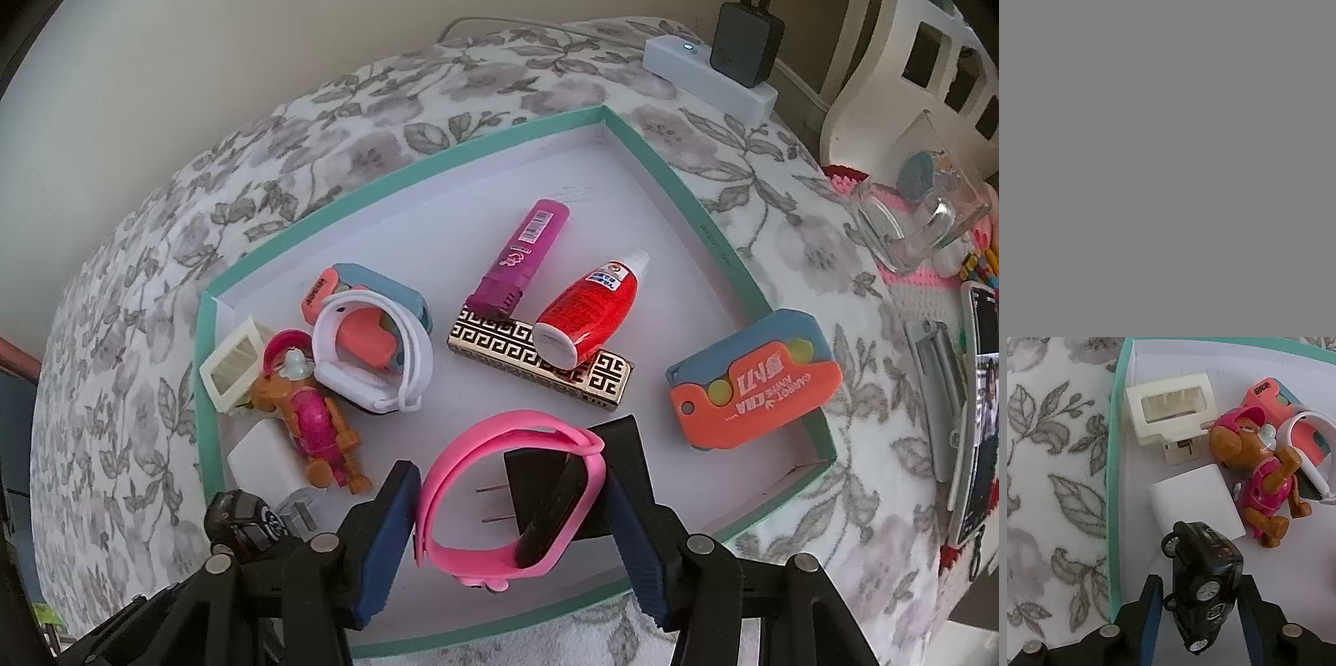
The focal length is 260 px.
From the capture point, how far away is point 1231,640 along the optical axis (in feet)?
0.463

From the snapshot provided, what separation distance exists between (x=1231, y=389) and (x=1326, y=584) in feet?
0.519

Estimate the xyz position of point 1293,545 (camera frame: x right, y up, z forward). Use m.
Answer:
(0.080, -0.029, 0.155)

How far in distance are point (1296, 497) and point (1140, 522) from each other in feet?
0.300

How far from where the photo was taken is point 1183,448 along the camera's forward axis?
0.509 ft

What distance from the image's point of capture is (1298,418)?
14.5 cm

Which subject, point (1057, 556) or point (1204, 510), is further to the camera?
point (1057, 556)

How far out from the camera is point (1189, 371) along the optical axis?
182 mm

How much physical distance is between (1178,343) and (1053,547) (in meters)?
0.171

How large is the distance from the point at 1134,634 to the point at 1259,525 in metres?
0.088

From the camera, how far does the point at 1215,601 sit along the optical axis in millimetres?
98

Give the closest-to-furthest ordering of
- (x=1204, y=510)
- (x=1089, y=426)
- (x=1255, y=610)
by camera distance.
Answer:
(x=1255, y=610), (x=1204, y=510), (x=1089, y=426)

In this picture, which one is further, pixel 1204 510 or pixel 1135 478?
pixel 1135 478

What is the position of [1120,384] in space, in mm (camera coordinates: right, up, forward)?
(-34, 74, 152)

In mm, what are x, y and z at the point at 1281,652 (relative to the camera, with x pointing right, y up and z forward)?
(34, -47, 66)

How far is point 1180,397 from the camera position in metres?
0.147

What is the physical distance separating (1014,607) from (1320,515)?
22.0 centimetres

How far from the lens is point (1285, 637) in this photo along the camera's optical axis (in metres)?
0.068

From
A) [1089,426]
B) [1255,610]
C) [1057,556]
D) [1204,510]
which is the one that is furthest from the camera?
[1089,426]

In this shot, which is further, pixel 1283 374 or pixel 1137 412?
pixel 1283 374

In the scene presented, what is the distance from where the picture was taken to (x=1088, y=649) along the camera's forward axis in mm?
67

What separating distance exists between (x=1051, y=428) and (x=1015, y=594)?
0.388ft

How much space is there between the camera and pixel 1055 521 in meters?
0.156
